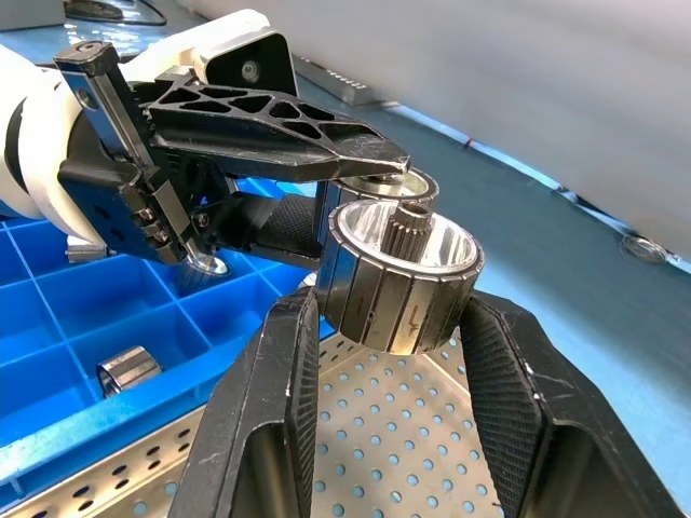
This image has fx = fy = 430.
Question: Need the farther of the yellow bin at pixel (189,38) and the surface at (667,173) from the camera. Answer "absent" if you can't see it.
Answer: absent

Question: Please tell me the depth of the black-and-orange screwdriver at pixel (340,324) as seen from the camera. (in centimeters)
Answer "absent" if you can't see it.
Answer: absent

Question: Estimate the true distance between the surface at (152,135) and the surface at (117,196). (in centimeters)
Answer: 1.9 centimetres

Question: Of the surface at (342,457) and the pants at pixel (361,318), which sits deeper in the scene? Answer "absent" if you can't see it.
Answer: absent

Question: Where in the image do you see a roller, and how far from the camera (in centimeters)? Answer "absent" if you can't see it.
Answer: (402,284), 8.1 centimetres

